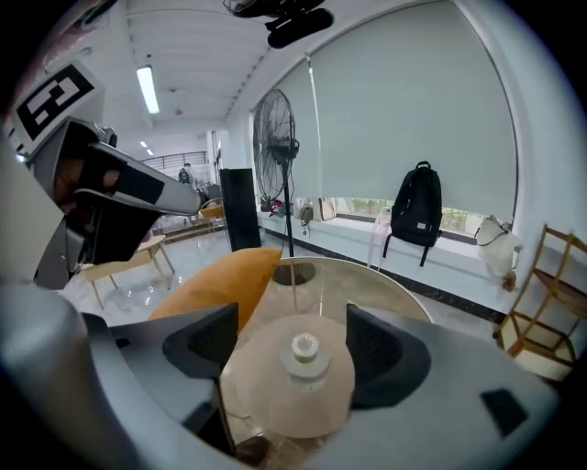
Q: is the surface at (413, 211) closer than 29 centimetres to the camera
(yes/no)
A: no
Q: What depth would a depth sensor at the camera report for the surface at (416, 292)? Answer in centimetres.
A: 73.1
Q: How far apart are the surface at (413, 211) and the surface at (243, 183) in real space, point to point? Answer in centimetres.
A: 157.0
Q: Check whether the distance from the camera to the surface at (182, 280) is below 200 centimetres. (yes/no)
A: yes
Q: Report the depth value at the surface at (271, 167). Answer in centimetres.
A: 96.9
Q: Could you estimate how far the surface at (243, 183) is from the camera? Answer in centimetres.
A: 145.2
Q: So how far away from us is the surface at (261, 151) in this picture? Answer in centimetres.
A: 86.3
